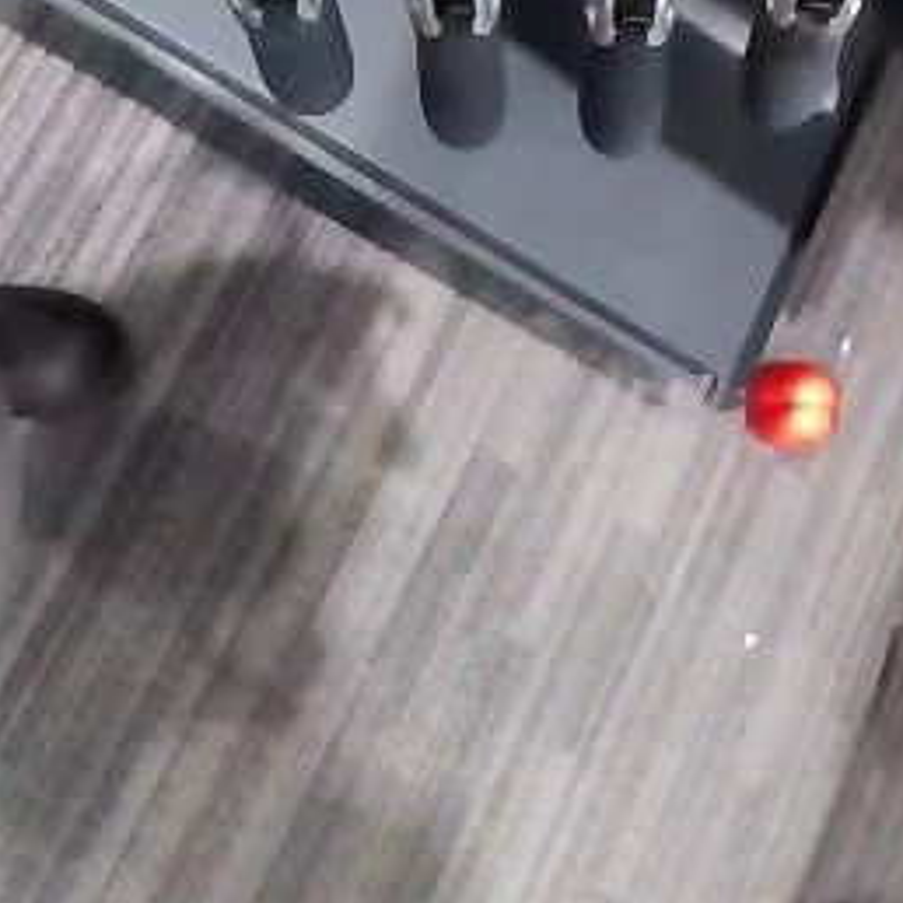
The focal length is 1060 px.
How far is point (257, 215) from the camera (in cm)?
57.3
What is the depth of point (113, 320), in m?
0.548
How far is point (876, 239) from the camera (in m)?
0.717
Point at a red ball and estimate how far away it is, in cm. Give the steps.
Position in the image: (792, 407)
Edge pixels: (792, 358), (792, 453)
Size in pixels = 453 − 358 = 95 px
Physical size ≈ 5.7 cm
Depth = focal length × physical size / size in pixels = 1060 × 5.7 / 95 = 63.6 cm
